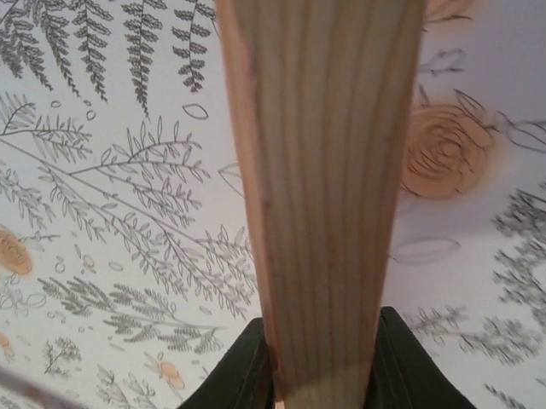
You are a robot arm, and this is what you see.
Which one is deeper in the image, the spot at (138, 141) or the spot at (434, 81)?
The spot at (138, 141).

Which one is deeper in the image, the spot at (251, 338) or the spot at (2, 58)?
The spot at (2, 58).

Distance from the spot at (434, 81) to the spot at (165, 212)? In centimetres, please.
Approximately 10.5 cm.

